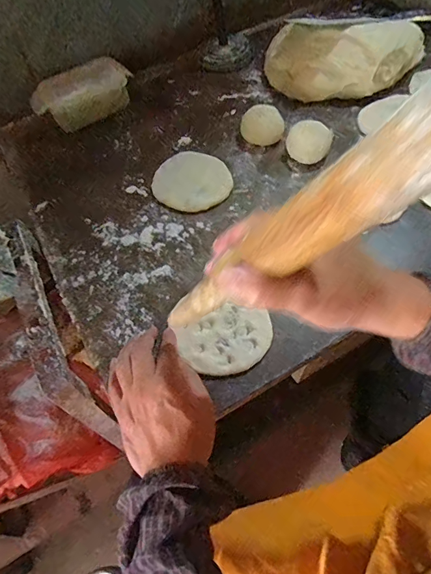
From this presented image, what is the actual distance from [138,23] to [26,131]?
261 mm

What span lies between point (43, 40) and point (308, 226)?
63.8 centimetres

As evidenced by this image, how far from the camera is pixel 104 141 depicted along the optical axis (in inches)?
24.65

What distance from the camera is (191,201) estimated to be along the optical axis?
538 millimetres

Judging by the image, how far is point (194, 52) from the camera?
703mm

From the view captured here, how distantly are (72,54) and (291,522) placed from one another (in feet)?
2.553

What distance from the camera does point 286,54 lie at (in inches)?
23.94

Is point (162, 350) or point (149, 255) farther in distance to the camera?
point (149, 255)

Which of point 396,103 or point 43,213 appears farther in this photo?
point 396,103

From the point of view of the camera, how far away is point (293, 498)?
1.726 ft

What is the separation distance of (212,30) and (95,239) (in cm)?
44.9

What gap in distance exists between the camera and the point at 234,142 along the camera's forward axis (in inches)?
23.76

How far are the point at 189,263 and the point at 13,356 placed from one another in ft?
0.726

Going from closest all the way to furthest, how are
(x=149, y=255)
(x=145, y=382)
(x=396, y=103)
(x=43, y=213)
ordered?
(x=145, y=382)
(x=149, y=255)
(x=43, y=213)
(x=396, y=103)

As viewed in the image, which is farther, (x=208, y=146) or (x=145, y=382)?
(x=208, y=146)

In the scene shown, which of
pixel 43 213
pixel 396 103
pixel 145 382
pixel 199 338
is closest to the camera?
pixel 145 382

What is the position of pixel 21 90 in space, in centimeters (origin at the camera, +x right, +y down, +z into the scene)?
(-31.5, -31.9, 63.4)

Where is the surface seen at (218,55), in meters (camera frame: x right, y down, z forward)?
(0.005, -0.421, 0.711)

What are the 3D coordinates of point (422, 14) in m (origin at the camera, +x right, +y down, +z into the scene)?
(0.364, -0.480, 0.688)

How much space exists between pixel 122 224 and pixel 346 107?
40.0 cm

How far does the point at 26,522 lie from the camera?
65.8 cm

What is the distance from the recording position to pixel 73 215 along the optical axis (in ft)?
1.800

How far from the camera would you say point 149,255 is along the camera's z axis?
504 mm
